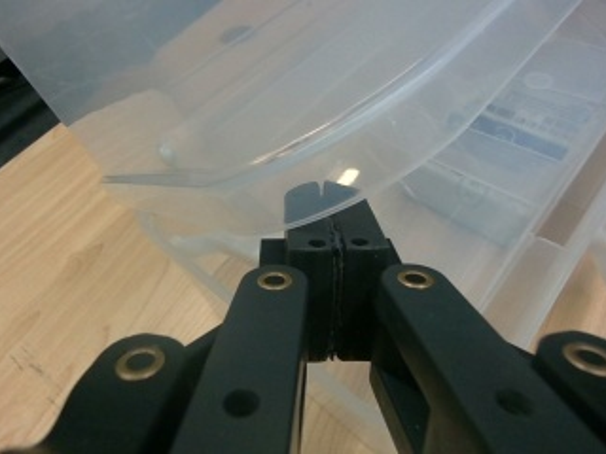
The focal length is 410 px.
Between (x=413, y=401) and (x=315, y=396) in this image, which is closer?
(x=413, y=401)

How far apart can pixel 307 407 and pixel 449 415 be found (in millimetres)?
198

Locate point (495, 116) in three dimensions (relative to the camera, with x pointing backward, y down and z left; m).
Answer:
(-0.344, -0.092, -0.159)

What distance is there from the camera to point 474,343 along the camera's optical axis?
0.061 m

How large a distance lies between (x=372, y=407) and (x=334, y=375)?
0.027m

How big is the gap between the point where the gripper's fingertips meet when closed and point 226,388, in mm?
61

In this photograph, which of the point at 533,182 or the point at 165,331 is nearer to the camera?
the point at 165,331

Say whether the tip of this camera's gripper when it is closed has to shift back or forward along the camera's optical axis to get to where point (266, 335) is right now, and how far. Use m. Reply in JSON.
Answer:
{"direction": "back", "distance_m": 0.044}

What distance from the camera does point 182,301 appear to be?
28.6cm

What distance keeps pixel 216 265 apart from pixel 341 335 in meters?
0.220

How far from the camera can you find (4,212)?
14.42 inches

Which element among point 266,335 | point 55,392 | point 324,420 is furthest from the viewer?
point 55,392

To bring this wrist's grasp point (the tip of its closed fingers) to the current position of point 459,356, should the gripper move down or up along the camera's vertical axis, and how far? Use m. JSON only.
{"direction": "down", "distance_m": 0.023}

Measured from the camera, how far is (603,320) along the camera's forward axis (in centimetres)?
24.2

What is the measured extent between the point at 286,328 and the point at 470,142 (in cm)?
31.0

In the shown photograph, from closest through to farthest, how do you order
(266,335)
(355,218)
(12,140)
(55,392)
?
(266,335) < (355,218) < (55,392) < (12,140)

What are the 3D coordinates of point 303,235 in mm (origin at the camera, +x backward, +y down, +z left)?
(-95, 2, 0)

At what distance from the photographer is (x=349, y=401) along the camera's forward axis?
0.233 metres

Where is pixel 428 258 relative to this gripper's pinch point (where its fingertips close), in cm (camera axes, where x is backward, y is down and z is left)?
(-17.2, 2.6, -8.3)

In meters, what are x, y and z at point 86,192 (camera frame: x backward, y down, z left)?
(-0.367, -0.032, 0.197)

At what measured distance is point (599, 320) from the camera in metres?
0.242

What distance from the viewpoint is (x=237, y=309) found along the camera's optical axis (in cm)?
7.1

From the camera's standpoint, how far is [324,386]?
0.239 metres

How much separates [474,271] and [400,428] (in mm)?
220

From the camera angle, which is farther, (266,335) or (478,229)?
(478,229)

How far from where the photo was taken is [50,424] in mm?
246

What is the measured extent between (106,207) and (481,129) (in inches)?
12.71
